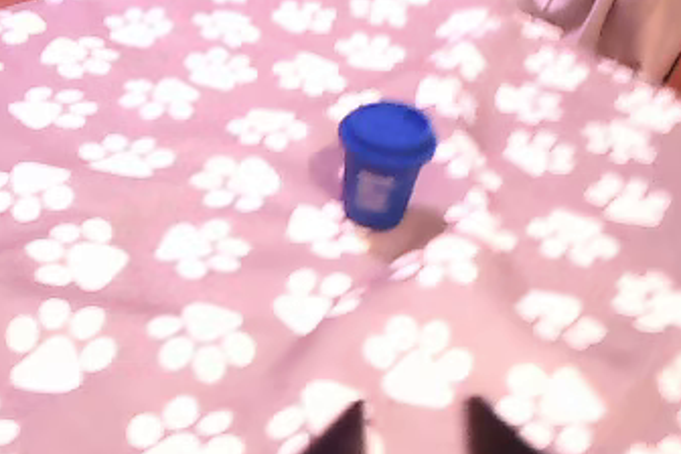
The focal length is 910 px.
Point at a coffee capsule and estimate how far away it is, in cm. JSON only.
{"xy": [386, 161], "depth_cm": 31.8}
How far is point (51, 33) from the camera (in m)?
0.419
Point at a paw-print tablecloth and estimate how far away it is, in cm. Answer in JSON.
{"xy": [90, 341], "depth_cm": 28.1}
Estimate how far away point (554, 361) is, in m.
0.299
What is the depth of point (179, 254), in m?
0.318
